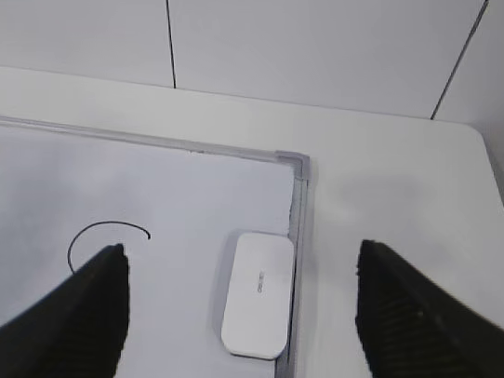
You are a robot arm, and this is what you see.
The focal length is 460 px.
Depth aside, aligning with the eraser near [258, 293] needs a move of 20 mm to the right and 215 mm down.
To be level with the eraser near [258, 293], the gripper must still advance 258 mm.
